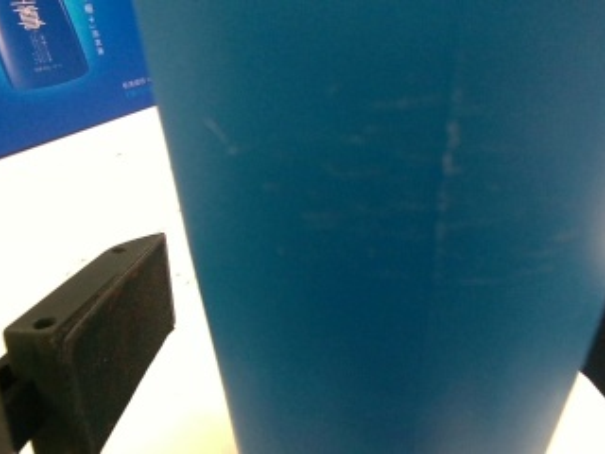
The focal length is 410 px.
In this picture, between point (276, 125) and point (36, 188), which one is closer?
point (276, 125)

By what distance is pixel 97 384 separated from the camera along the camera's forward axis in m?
0.07

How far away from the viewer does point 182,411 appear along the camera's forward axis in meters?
0.15

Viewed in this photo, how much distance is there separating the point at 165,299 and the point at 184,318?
97 millimetres

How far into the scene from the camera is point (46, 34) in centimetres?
34.5

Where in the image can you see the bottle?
(409,218)

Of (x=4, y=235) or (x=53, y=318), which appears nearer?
(x=53, y=318)

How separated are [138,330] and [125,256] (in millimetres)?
15

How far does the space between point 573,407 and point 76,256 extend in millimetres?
240

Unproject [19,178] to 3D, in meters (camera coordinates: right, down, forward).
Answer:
(-0.213, -0.037, 0.316)

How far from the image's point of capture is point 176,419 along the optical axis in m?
0.15

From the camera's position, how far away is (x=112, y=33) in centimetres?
38.6

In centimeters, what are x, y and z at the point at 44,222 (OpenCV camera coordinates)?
(-16.1, -0.3, 26.1)

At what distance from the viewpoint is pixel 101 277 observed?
76 millimetres

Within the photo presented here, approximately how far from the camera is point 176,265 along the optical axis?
0.718 ft

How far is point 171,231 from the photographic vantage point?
24.5cm

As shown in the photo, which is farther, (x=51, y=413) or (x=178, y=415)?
(x=178, y=415)

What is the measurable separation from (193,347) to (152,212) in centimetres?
12.0
